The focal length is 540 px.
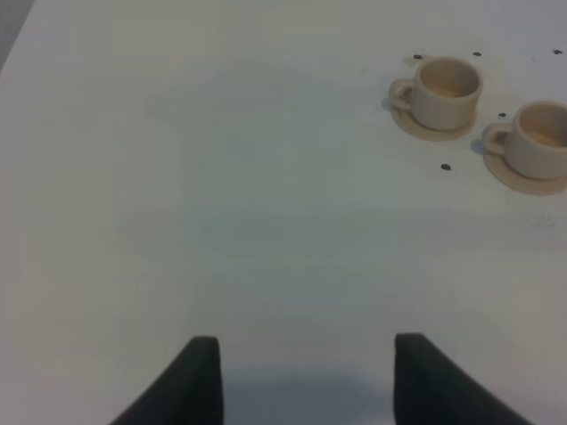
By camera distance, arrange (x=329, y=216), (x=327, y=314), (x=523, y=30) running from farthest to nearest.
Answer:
(x=523, y=30)
(x=329, y=216)
(x=327, y=314)

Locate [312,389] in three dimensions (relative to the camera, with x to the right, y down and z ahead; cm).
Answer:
(1.1, 6.5, 19.8)

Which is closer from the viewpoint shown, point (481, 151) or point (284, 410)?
point (284, 410)

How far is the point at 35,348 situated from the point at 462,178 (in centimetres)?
19.9

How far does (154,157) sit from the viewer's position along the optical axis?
26.7cm

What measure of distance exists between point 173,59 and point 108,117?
0.055m

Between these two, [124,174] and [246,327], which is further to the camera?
[124,174]

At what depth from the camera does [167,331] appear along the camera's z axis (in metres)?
0.212

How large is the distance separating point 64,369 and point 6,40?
0.701ft

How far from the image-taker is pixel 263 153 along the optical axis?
269 millimetres

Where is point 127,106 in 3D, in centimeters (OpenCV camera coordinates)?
(-8.3, -5.6, 28.8)

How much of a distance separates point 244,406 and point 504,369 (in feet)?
0.321

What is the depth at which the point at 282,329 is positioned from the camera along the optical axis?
21.3 cm

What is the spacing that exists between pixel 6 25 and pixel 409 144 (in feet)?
0.812

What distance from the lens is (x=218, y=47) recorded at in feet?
1.043

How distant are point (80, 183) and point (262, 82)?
0.111m

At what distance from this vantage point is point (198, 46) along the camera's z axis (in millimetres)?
318

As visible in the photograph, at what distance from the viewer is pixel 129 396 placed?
0.197 metres

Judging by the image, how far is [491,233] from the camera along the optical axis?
0.791 ft

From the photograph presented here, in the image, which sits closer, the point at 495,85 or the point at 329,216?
the point at 329,216

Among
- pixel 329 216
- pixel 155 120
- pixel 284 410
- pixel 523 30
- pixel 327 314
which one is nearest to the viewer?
pixel 284 410

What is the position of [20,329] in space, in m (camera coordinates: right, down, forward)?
(-0.102, 0.045, 0.213)

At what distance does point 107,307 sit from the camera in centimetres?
21.8
